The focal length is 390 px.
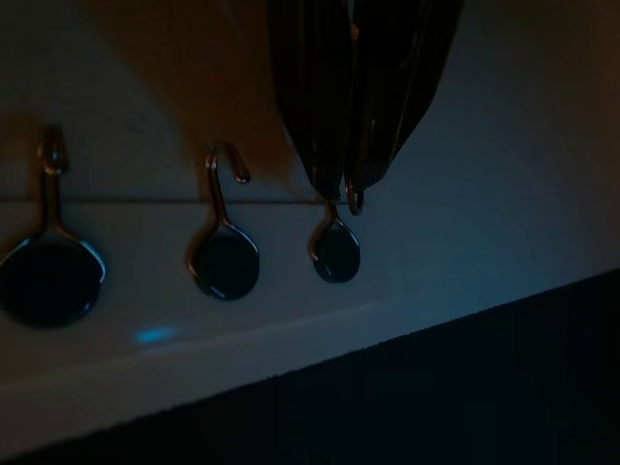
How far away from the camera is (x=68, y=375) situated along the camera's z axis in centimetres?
9.2

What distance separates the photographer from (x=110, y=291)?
0.300 feet

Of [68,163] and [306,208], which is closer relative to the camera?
[68,163]

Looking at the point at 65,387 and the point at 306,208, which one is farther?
the point at 306,208

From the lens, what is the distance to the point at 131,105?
9.4 centimetres

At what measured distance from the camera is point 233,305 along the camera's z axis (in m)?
0.11

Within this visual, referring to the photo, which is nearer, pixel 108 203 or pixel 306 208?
pixel 108 203

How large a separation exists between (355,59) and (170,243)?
0.06 m

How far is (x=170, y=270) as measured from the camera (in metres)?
0.10

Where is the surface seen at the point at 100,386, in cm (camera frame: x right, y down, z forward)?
(-5.2, 3.7, 9.6)

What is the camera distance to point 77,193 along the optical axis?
0.09 m

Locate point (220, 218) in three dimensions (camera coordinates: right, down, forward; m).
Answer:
(-0.024, -0.005, 0.103)

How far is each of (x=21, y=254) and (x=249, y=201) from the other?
0.05 meters

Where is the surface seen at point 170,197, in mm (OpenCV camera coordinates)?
(-35, -11, 98)

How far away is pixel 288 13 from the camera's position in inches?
2.48

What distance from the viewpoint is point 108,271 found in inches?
3.56

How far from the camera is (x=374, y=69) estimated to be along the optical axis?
0.07 m

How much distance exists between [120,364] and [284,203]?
6.1cm

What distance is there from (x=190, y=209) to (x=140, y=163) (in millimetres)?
16
